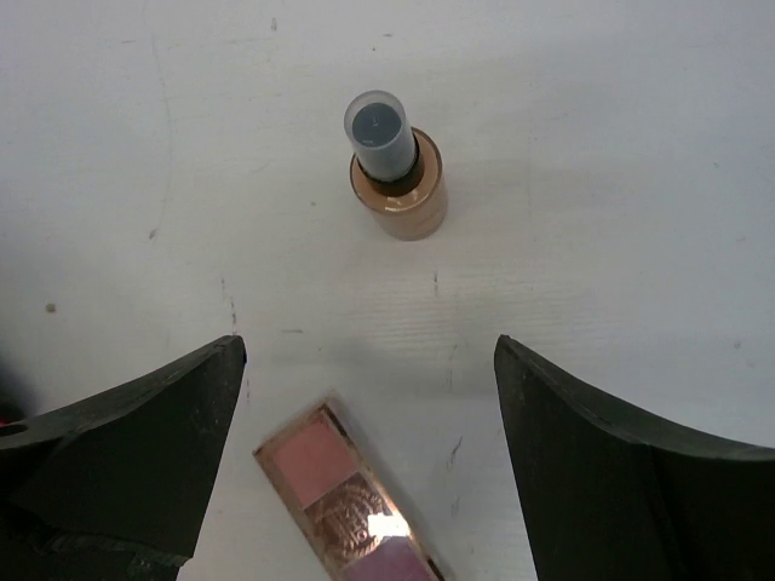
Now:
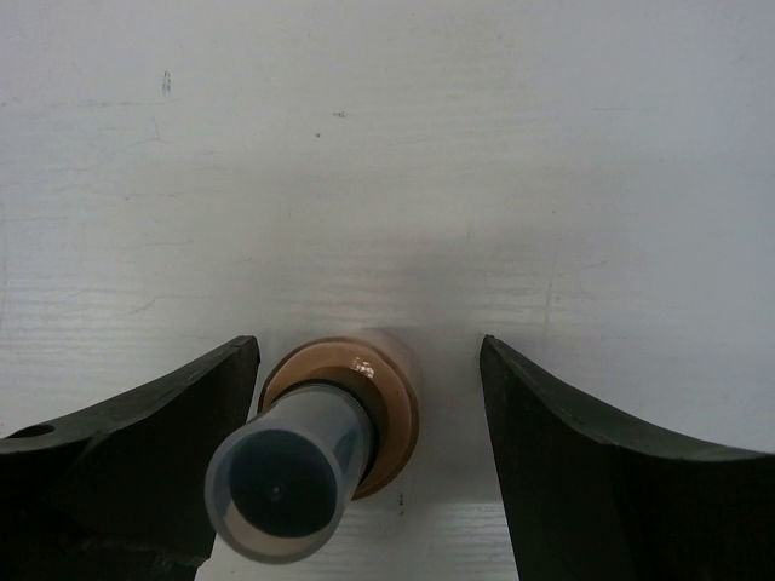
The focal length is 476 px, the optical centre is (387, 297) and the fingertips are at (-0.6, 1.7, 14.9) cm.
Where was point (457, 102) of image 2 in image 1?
[464, 20]
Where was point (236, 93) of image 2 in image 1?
[319, 27]
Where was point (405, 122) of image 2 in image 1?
[431, 36]
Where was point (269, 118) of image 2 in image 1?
[341, 41]
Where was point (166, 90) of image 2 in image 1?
[274, 29]
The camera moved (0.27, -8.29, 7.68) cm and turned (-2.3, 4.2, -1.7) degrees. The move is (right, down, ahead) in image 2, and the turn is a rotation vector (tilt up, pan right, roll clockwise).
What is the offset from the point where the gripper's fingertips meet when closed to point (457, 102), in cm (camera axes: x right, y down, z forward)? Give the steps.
Match in image 1: (464, 20)
Lens distortion: small
With the camera's turn undone = (464, 20) rotated by (2.3, -4.2, 1.7) degrees = (439, -1)
Disparity in y = -1 − 102 = -103 px
Pixels from centre = -1 − 297 = -298 px
Depth = (focal length × move down − pixels from centre × move ahead) ÷ disparity = (476 × (-8.29) − (-298) × 7.68) ÷ (-103) = (-3946.04 − (-2288.64)) ÷ (-103) = -1657.4 ÷ (-103) = 16.1 cm
Right of the camera = (x − centre x) × depth ÷ focal length = (457 − 387) × 16.1 ÷ 476 = 2.4 cm
Down from the camera = (y − centre y) × depth ÷ focal length = (102 − 297) × 16.1 ÷ 476 = -6.6 cm
From the fingertips = (right, down, depth) − fingertips = (2.4, -6.6, 16.1) − (-0.6, 1.7, 14.9) = (3.0, -8.3, 1.2) cm
If I closed now, would that point be between the fingertips? no
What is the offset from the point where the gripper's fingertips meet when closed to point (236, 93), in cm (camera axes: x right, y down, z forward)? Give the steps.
Match in image 1: (319, 27)
Lens distortion: small
With the camera's turn undone = (319, 27) rotated by (2.3, -4.2, 1.7) degrees = (290, -5)
Disparity in y = -5 − 93 = -98 px
Pixels from centre = -5 − 297 = -302 px
Depth = (focal length × move down − pixels from centre × move ahead) ÷ disparity = (476 × (-8.29) − (-302) × 7.68) ÷ (-98) = (-3946.04 − (-2319.36)) ÷ (-98) = -1626.68 ÷ (-98) = 16.6 cm
Right of the camera = (x − centre x) × depth ÷ focal length = (236 − 387) × 16.6 ÷ 476 = -5.3 cm
Down from the camera = (y − centre y) × depth ÷ focal length = (93 − 297) × 16.6 ÷ 476 = -7.1 cm
From the fingertips = (right, down, depth) − fingertips = (-5.3, -7.1, 16.6) − (-0.6, 1.7, 14.9) = (-4.7, -8.8, 1.7) cm
If I closed now, would that point be between the fingertips? no
